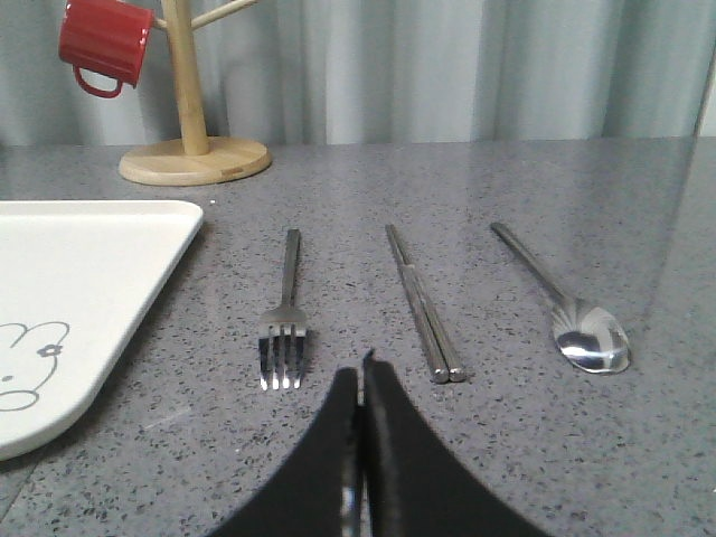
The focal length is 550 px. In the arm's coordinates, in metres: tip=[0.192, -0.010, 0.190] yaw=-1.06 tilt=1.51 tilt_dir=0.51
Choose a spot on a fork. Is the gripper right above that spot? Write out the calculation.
Fork: pixel (282, 324)
Spot straight below the gripper: below the picture
Offset right in the picture ≈ -0.042 m
Offset up in the picture ≈ 0.142 m
Picture right, in the arm's axes = (cos(yaw), sin(yaw)) = (cos(-1.06), sin(-1.06)) = (0.489, -0.872)
Picture up, in the arm's axes = (-sin(yaw), cos(yaw)) = (0.872, 0.489)
Move = offset right × picture right + offset up × picture up = -0.042 × (0.489, -0.872) + 0.142 × (0.872, 0.489) = (0.103, 0.106) m
Target = tip + move = (0.192, -0.010) + (0.103, 0.106) = (0.295, 0.096) m
Distance to move = √(0.103² + 0.106²) = 0.148 m
Lined up (within 0.02 m)? 0.148 ≥ 0.02, so no
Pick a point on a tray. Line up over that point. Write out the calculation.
Tray: pixel (85, 265)
Spot straight below the gripper: below the picture
Offset right in the picture ≈ -0.184 m
Offset up in the picture ≈ 0.236 m
Picture right, in the arm's axes = (cos(yaw), sin(yaw)) = (cos(-1.06), sin(-1.06)) = (0.489, -0.872)
Picture up, in the arm's axes = (-sin(yaw), cos(yaw)) = (0.872, 0.489)
Move = offset right × picture right + offset up × picture up = -0.184 × (0.489, -0.872) + 0.236 × (0.872, 0.489) = (0.116, 0.276) m
Target = tip + move = (0.192, -0.010) + (0.116, 0.276) = (0.308, 0.266) m
Distance to move = √(0.116² + 0.276²) = 0.299 m
Lined up already (within 0.02 m)? 0.299 ≥ 0.02, so no
